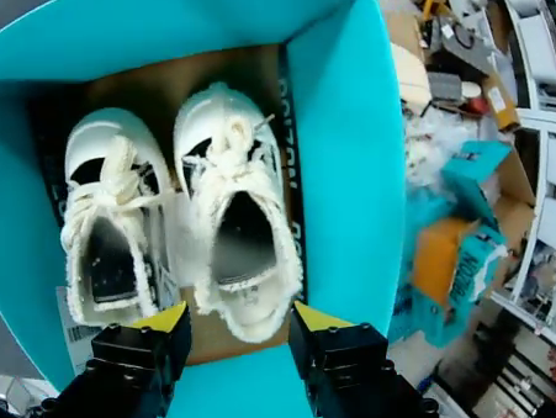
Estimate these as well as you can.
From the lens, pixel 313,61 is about 194 mm away.
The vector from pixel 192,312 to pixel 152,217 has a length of 150 mm.
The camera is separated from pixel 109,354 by 61 mm.
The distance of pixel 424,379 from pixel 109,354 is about 3318 mm.
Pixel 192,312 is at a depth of 291 mm.
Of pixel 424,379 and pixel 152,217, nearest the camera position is pixel 152,217.
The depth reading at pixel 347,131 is 185 mm.
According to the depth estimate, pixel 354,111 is 171 mm from the camera.
